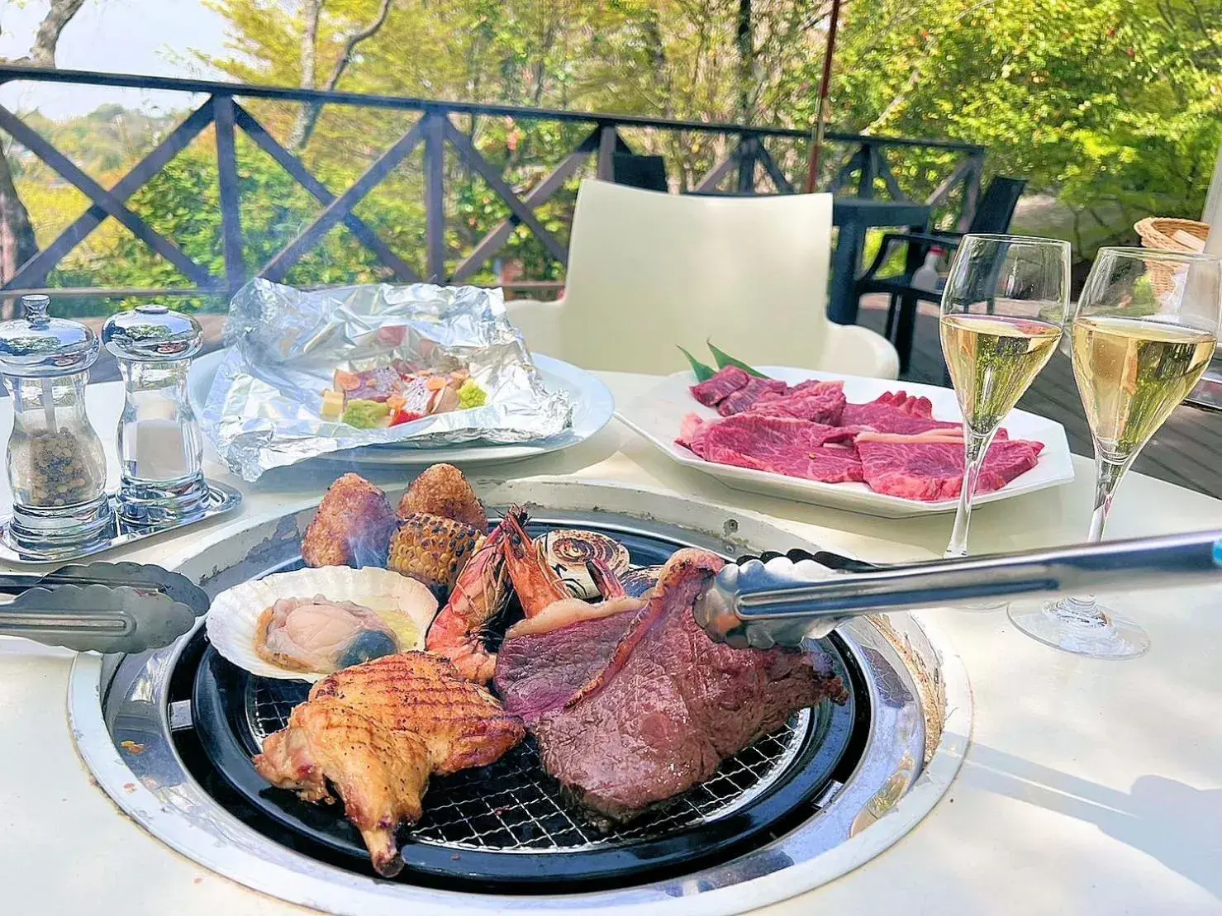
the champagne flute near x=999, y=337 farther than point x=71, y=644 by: 10 centimeters.
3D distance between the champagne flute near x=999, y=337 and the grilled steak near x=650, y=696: 26 centimeters.
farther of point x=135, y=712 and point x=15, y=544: Point x=15, y=544.
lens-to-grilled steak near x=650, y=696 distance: 46 centimeters.
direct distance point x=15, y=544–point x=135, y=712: 15 centimeters.
